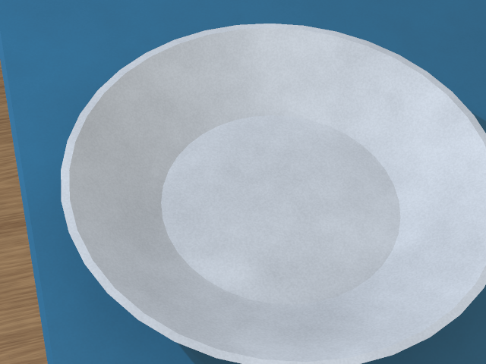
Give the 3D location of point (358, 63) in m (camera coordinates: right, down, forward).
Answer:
(0.048, -0.050, 0.371)

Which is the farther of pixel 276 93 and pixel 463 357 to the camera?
pixel 276 93

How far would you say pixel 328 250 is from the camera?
1.072ft

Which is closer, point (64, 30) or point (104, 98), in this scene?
point (104, 98)

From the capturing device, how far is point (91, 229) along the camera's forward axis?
0.307m

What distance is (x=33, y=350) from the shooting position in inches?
47.68

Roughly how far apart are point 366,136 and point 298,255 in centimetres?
6.6

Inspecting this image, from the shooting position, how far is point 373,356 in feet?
0.912

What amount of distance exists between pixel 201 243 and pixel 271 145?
56mm

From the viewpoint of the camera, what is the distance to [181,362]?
0.299m

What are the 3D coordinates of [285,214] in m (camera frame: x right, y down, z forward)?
(0.016, 0.012, 0.336)

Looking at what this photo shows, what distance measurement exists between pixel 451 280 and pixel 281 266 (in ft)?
0.197

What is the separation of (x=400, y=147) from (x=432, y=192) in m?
0.025

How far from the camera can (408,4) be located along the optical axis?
1.400 ft

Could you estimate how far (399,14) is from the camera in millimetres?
422

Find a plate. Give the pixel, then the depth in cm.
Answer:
(280, 196), 34.2 cm

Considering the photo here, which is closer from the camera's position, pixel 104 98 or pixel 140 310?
pixel 140 310

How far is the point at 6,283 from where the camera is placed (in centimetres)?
127.7
